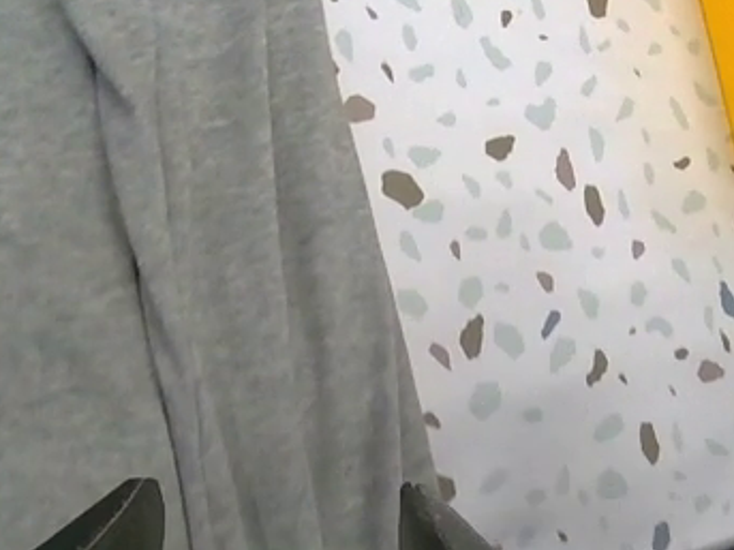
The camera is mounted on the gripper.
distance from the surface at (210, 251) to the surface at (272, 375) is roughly 1.9 in
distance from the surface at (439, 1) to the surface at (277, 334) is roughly 7.5 in
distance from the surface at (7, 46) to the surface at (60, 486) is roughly 5.8 in
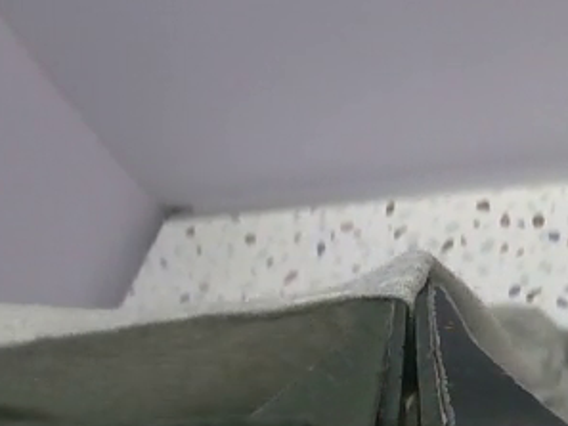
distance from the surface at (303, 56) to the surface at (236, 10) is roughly 3.5 in
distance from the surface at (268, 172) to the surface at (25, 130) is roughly 12.4 in
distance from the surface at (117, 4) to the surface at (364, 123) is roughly 12.6 in
